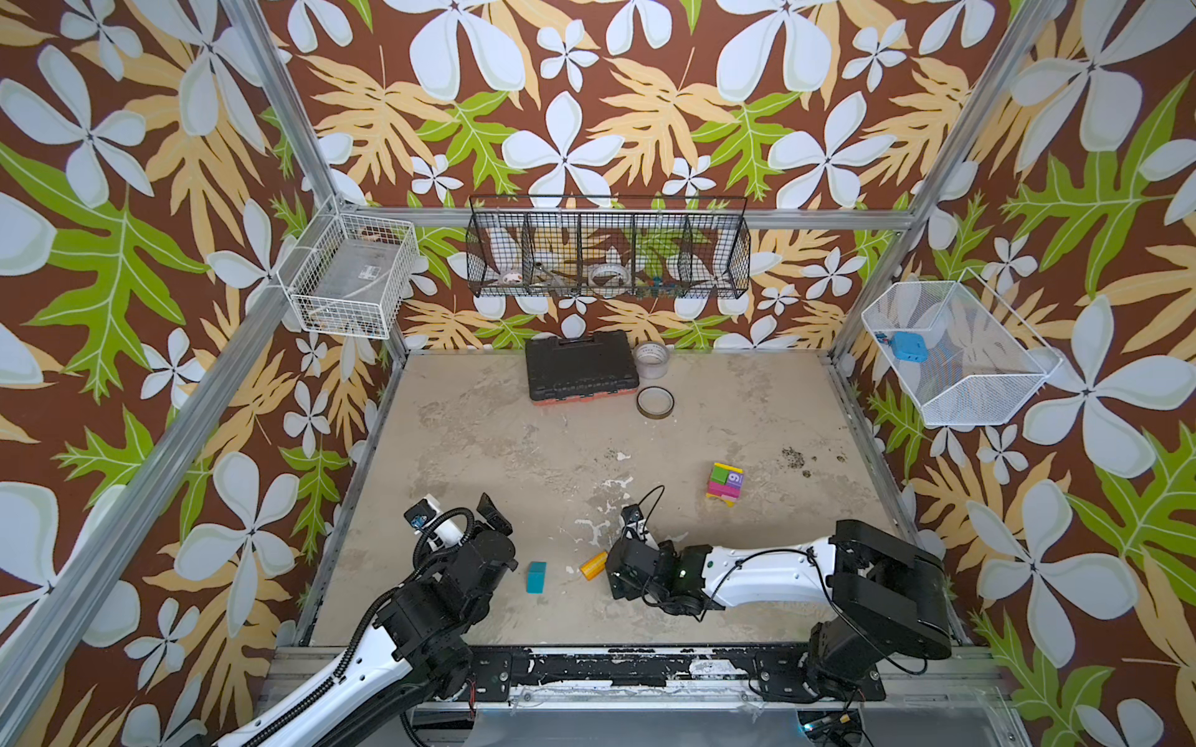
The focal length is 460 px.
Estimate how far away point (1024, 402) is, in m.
0.705
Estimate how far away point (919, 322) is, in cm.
95.8
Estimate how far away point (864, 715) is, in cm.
72.4
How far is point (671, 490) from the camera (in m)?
0.975
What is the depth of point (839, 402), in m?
1.150
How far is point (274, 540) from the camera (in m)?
0.775
